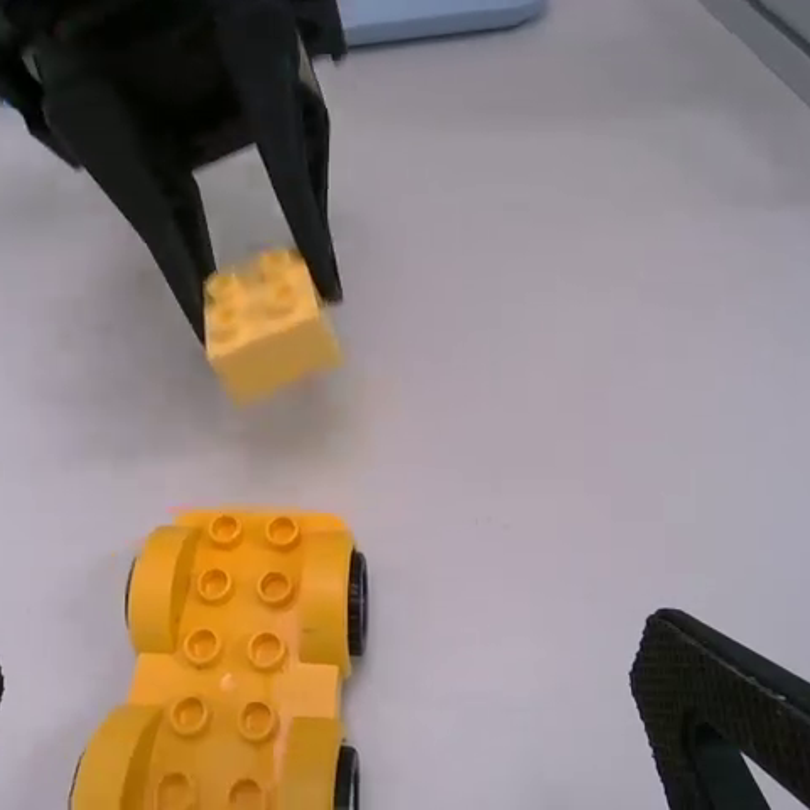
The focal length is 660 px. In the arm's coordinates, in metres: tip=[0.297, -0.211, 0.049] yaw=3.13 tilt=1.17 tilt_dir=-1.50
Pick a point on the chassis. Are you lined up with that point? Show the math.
Chassis: at (242, 677)
Going straight down, the gripper lands at: (381, 779)
Offset right in the picture ≈ -0.030 m
Offset up in the picture ≈ 0.019 m
Picture right, in the arm's axes = (cos(yaw), sin(yaw)) = (cos(3.13), sin(3.13)) = (-1.000, 0.012)
Picture up, in the arm's axes = (-sin(yaw), cos(yaw)) = (-0.012, -1.000)
Move = offset right × picture right + offset up × picture up = -0.030 × (-1.000, 0.012) + 0.019 × (-0.012, -1.000) = (0.030, -0.019) m
Target = tip + move = (0.297, -0.211) + (0.030, -0.019) = (0.327, -0.230) m
Length of the move = √(0.030² + (-0.019)²) = 0.036 m
Lined up (within 0.02 m)? 0.036 ≥ 0.02, so no
